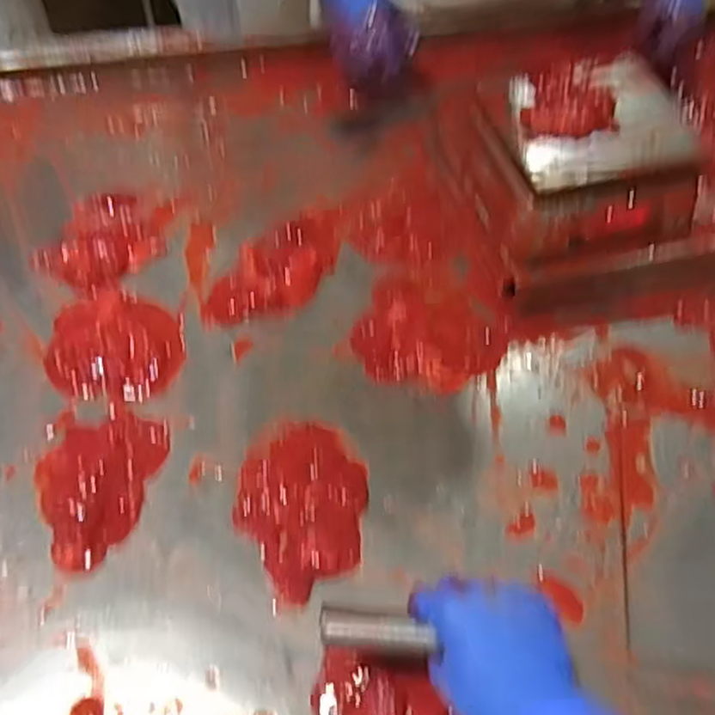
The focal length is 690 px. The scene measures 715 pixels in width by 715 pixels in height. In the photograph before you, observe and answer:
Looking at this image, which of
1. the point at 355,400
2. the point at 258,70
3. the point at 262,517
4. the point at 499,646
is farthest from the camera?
the point at 258,70

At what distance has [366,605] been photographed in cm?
59.0

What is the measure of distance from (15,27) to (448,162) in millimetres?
1315

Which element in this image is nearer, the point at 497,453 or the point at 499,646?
the point at 499,646

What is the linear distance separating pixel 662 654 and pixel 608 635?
45 millimetres

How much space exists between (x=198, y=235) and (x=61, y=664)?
0.485m

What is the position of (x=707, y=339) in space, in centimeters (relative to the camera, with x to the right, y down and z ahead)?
(39.8, -2.1, 78.0)

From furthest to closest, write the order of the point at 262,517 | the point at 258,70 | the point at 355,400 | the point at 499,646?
the point at 258,70 > the point at 355,400 > the point at 262,517 > the point at 499,646

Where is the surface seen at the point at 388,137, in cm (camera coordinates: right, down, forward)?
(4.3, -30.4, 95.0)

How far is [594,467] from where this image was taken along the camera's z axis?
0.683m

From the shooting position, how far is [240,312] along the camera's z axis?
772mm

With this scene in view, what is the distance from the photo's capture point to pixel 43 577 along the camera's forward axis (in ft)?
1.957

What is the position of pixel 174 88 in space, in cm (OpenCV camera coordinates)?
(-25.7, -37.9, 96.7)

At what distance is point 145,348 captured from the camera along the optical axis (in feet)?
2.410

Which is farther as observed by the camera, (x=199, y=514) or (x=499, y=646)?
(x=199, y=514)

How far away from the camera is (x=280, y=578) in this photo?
23.51 inches

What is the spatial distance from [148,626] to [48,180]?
0.575 m

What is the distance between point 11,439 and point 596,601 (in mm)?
573

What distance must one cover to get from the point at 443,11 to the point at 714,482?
76.0 centimetres

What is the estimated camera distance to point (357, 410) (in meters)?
0.708

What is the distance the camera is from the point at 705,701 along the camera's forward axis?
55.9 cm

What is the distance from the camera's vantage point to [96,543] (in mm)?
611

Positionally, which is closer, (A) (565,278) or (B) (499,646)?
(B) (499,646)
